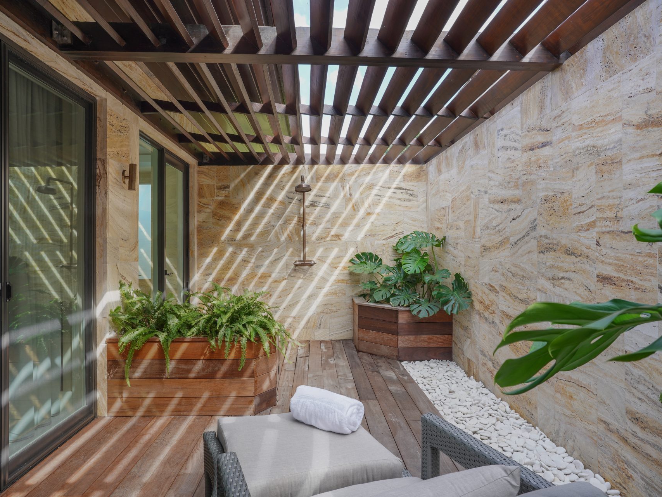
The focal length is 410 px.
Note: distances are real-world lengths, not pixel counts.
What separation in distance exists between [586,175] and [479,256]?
144 cm

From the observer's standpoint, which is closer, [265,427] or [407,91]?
[265,427]

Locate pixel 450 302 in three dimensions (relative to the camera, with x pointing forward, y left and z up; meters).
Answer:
(3.82, -1.12, -0.51)

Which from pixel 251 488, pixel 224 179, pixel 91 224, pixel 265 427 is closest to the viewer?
pixel 251 488

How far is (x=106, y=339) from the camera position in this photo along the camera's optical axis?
2770 mm

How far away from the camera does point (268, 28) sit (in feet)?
6.85

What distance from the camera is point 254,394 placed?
2.83m

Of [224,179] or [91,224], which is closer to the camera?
[91,224]

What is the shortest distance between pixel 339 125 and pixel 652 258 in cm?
245

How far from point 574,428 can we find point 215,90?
2.96 metres

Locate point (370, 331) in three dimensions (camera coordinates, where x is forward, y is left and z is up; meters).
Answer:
(4.46, -0.43, -0.91)

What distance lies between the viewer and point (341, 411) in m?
1.69

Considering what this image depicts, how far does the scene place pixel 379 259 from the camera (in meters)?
4.93

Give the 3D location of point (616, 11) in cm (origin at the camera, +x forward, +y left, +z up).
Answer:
(191, -133, 110)

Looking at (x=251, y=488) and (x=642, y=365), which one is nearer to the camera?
(x=251, y=488)

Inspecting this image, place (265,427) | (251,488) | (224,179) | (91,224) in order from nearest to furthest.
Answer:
(251,488) < (265,427) < (91,224) < (224,179)

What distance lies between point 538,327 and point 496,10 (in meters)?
1.86

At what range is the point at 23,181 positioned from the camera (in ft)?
6.85

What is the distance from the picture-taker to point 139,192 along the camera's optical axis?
3342mm

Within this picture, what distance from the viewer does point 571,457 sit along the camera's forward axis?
7.41 ft

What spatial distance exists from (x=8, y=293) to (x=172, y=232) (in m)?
2.51

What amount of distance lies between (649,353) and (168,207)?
4.36m

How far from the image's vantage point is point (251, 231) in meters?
5.11
